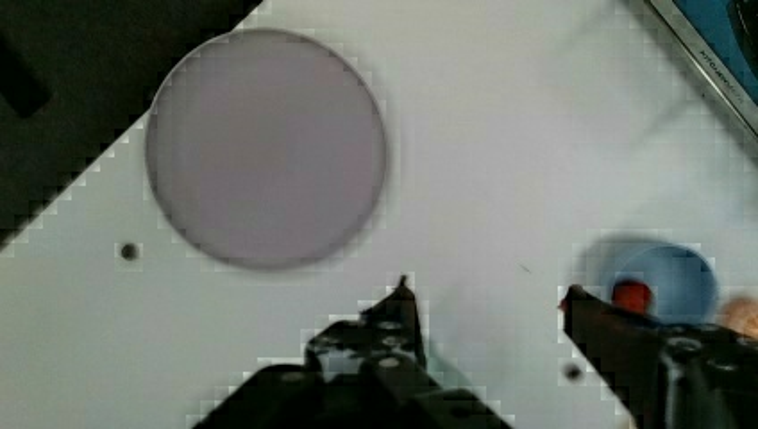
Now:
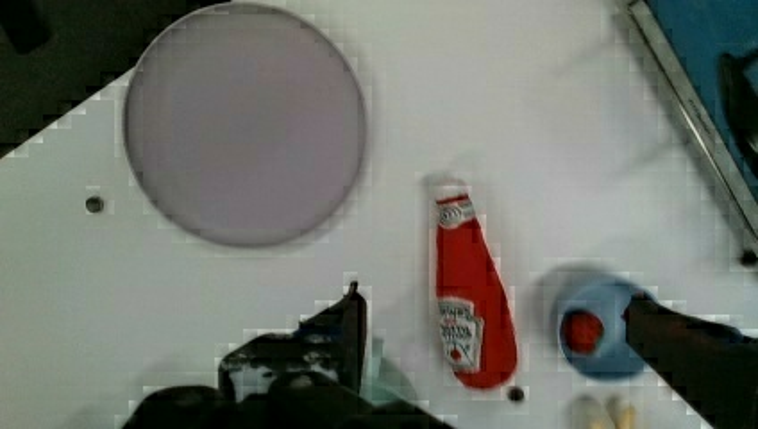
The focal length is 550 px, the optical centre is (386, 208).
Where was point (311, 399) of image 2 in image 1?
on the gripper
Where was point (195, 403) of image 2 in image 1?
on the gripper
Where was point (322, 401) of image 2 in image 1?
on the gripper
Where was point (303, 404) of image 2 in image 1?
on the gripper
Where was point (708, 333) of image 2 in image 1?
on the gripper
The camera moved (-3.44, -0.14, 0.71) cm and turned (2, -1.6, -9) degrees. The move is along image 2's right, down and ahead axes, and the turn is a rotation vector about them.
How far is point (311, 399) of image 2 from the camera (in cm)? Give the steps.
Same point in image 1: it moves with the camera, so can't triangulate
Depth ≈ 9.7 cm
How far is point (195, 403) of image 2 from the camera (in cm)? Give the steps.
Same point in image 1: it moves with the camera, so can't triangulate
Depth ≈ 9.4 cm
